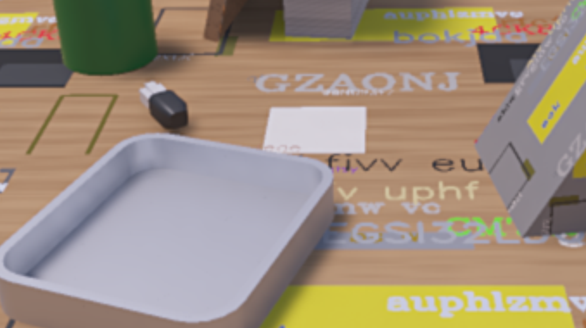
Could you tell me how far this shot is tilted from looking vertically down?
Roughly 60 degrees
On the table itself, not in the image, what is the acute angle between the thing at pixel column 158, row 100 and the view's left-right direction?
Roughly 61 degrees
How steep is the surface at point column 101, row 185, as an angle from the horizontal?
Roughly 90 degrees
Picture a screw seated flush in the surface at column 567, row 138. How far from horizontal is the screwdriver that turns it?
Roughly 30 degrees
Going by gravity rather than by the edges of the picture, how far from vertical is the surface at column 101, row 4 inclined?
Roughly 0 degrees
